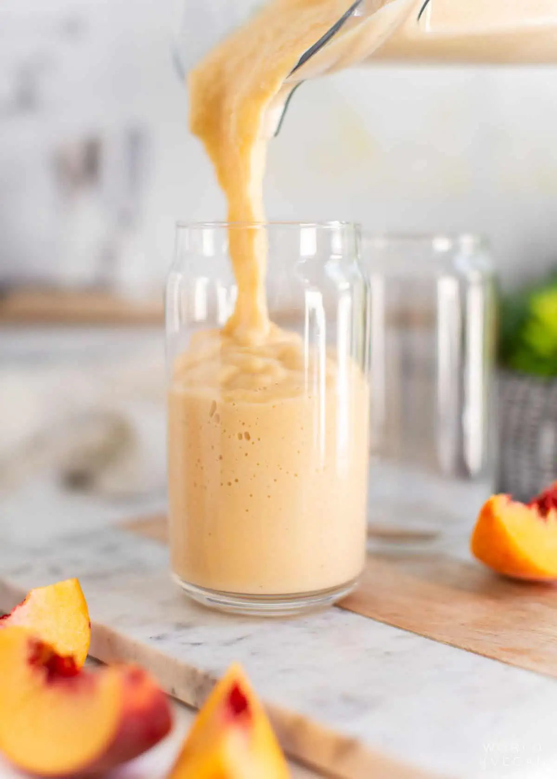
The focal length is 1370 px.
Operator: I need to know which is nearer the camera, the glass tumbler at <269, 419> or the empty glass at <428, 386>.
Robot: the glass tumbler
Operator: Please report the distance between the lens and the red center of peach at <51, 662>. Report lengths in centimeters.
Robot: 39.9 centimeters
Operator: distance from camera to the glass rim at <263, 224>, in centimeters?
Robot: 46.0 centimeters
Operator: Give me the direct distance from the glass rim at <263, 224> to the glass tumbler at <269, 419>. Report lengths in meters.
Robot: 0.066 meters
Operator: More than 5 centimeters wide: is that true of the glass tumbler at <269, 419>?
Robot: yes
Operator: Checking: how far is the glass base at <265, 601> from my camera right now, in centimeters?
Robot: 46.6 centimeters
